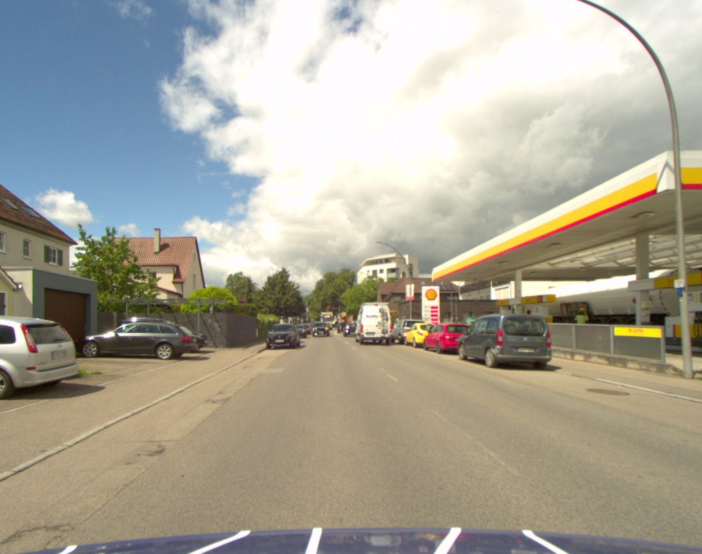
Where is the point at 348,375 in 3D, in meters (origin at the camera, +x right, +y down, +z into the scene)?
(-0.15, 3.06, 12.38)

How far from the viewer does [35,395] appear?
26.4 ft

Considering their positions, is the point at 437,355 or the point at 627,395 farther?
the point at 437,355

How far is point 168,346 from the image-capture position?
14880 mm

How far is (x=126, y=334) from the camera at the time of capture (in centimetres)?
1595

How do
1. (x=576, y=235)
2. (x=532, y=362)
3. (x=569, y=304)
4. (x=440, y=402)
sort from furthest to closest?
(x=569, y=304)
(x=576, y=235)
(x=532, y=362)
(x=440, y=402)

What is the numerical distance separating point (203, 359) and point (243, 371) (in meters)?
3.79

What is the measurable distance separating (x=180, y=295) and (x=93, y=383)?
3068cm

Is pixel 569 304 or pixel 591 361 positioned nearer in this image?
pixel 591 361

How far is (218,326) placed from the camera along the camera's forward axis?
72.5 feet

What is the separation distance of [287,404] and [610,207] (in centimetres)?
1272

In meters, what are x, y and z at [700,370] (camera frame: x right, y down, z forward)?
(9.85, 2.74, 12.33)

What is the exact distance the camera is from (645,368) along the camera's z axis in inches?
489

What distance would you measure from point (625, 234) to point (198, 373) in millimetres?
18195

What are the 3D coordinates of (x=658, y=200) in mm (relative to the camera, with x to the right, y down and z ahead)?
(9299, -2211, 13783)

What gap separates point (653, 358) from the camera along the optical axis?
12.3 m

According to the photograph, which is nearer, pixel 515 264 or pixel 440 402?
pixel 440 402

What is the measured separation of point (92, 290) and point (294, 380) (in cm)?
1205

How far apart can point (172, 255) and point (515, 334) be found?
3695 cm

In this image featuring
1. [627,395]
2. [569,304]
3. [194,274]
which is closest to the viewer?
[627,395]

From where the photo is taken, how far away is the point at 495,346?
520 inches

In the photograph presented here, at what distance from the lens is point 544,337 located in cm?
1296

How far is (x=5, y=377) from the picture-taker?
270 inches
